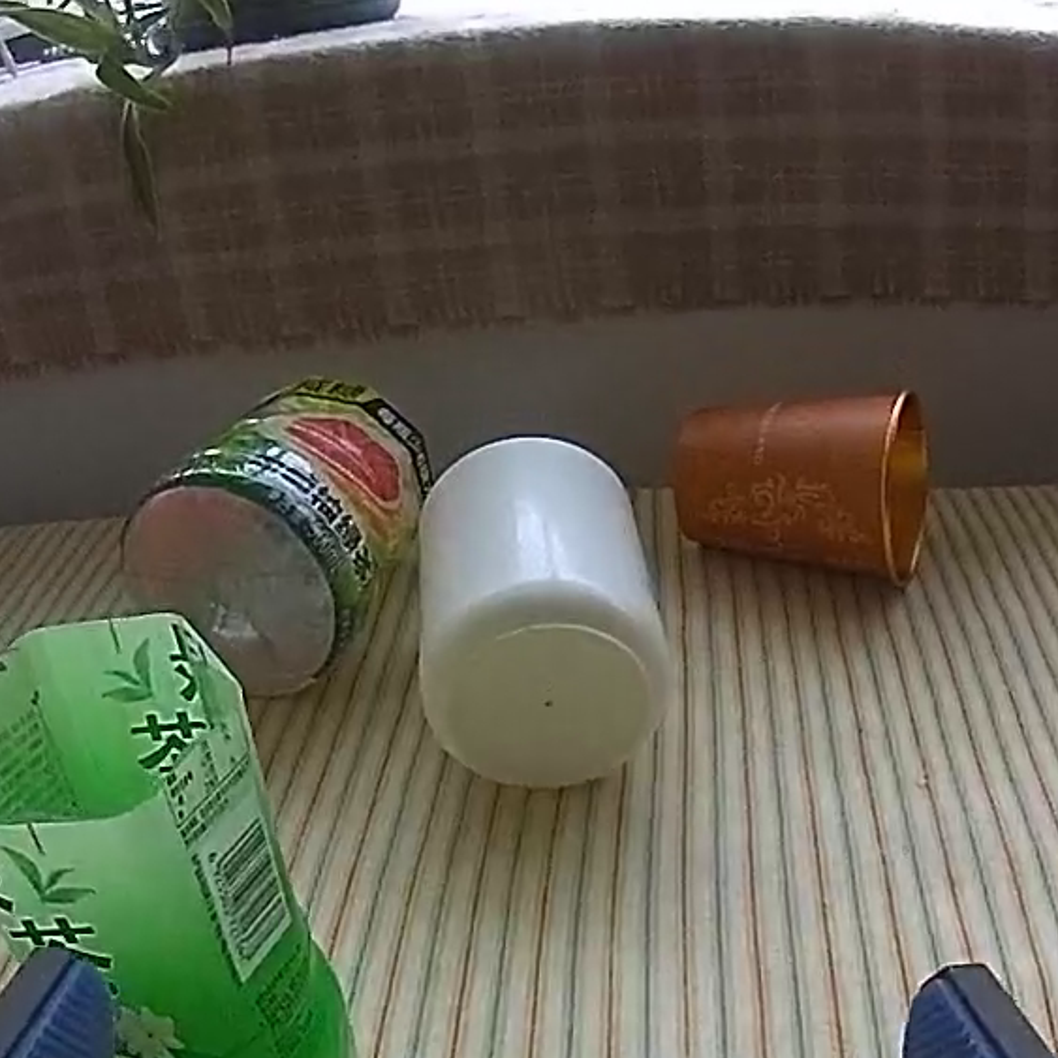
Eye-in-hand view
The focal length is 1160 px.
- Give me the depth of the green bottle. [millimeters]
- I'd estimate 229 millimeters.
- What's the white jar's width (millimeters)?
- Looks like 64 millimeters.
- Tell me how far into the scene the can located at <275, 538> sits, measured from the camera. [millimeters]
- It's about 350 millimeters away.
